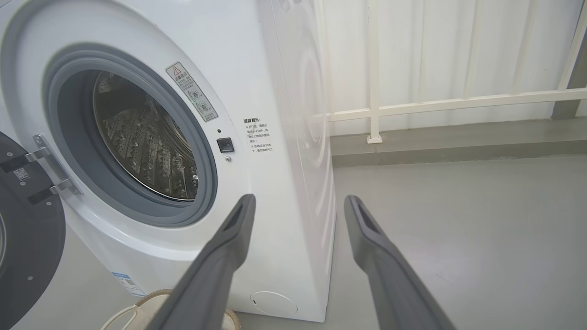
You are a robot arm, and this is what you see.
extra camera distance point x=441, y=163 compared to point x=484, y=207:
26 cm
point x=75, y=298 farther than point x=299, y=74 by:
34 cm
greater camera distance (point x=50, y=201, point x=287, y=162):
point x=50, y=201
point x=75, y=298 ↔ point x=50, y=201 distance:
51 cm
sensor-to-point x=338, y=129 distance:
118 cm
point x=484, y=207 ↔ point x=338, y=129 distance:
69 cm
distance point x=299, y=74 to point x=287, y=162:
15 cm
